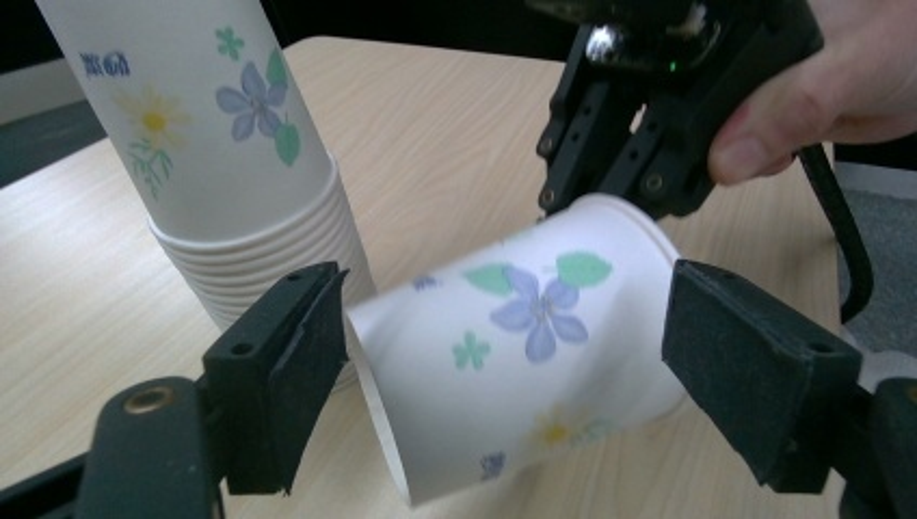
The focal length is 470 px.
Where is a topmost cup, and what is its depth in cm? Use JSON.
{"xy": [176, 61], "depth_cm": 12.7}
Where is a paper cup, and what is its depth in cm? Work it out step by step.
Pixel: (507, 355)
Edges: (490, 247), (567, 449)
Apparent size = √((567 - 490)² + (449 - 247)²) = 216 px
Physical size ≈ 5.7 cm
Distance from the camera = focal length · physical size / apparent size = 470 · 5.7 / 216 = 12.4 cm
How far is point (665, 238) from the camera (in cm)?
12.5
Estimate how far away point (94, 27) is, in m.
0.120
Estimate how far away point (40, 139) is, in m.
0.977
